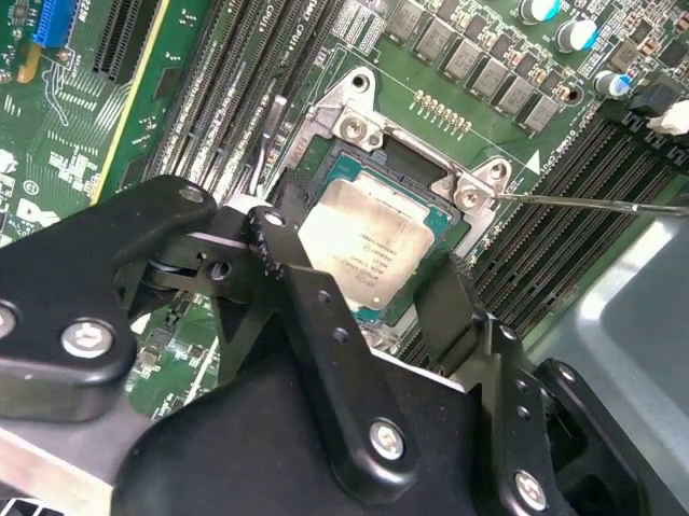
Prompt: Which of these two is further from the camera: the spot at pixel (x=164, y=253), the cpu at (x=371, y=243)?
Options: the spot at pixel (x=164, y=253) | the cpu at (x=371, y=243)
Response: the cpu at (x=371, y=243)

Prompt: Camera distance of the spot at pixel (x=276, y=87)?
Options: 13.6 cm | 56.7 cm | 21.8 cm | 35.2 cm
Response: 13.6 cm

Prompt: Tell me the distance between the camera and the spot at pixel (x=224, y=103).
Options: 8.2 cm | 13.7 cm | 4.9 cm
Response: 13.7 cm

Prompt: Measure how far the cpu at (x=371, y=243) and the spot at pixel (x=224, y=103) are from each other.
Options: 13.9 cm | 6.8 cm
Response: 6.8 cm

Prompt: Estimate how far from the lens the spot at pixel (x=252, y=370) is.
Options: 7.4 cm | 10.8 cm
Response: 7.4 cm

